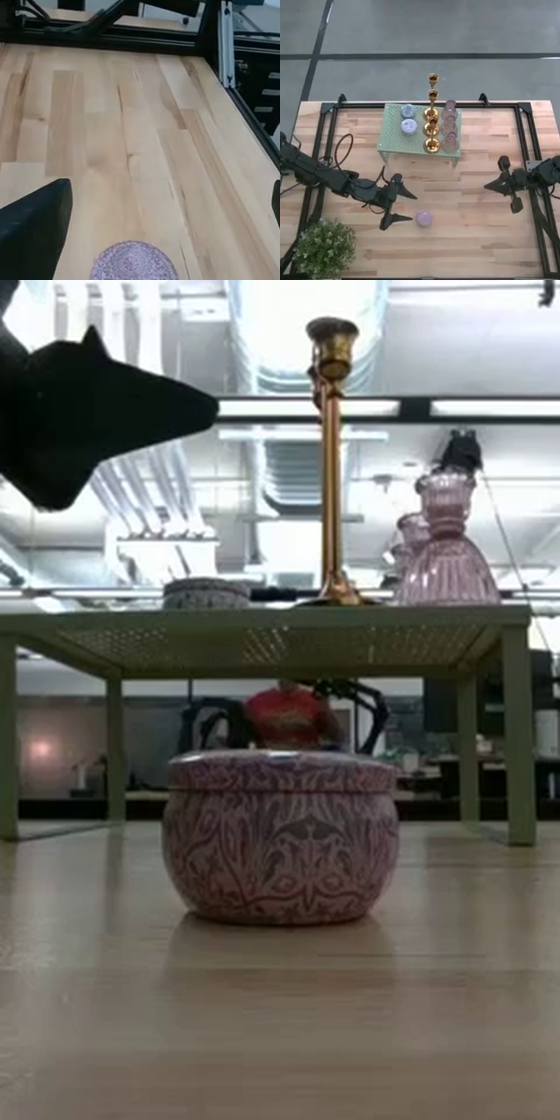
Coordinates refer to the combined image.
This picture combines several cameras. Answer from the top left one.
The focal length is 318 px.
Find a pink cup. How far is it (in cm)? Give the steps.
Location: (134, 276)
Opposite edges: (90, 275), (177, 275)
Size in the image = 177 − 90 = 87 px
Actual size ≈ 5.9 cm
Distance from the camera = focal length × actual size ÷ size in the image = 318 × 5.9 ÷ 87 = 21.6 cm
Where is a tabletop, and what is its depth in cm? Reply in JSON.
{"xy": [83, 125], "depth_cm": 39.3}
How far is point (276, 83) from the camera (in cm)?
66.7
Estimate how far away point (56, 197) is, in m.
0.091
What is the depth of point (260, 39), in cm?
65.3
